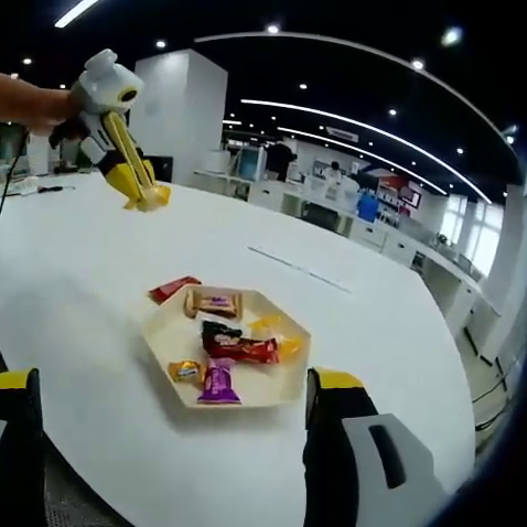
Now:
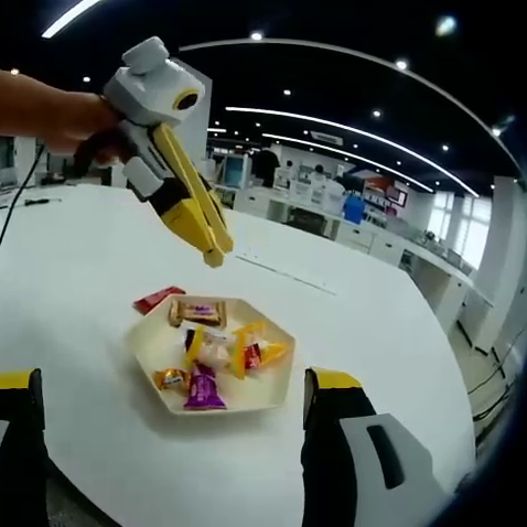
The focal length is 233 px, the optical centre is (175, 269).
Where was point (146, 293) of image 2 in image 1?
[161, 283]
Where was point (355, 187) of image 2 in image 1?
[369, 186]
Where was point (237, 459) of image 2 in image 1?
[249, 455]
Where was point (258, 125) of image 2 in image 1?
[274, 118]
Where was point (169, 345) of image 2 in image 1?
[184, 336]
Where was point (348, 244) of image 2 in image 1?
[361, 242]
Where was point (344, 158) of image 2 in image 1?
[359, 155]
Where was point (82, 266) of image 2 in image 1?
[96, 253]
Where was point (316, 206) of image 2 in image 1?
[331, 202]
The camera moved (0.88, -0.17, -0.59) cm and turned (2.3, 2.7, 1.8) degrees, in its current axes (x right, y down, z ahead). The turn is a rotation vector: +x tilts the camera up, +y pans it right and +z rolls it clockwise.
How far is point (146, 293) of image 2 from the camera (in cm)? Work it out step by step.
In image 1: (161, 283)
Lens distortion: small
Without the rotation = (161, 283) rotated by (-2.3, -2.7, -1.8) degrees = (150, 293)
Shift in x = 150 - 146 = 4 px, too small to triangulate
Estimated depth: about 40.8 cm
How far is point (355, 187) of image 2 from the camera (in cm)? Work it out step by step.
In image 1: (369, 186)
Lens distortion: too large to triangulate
Estimated depth: about 395.0 cm
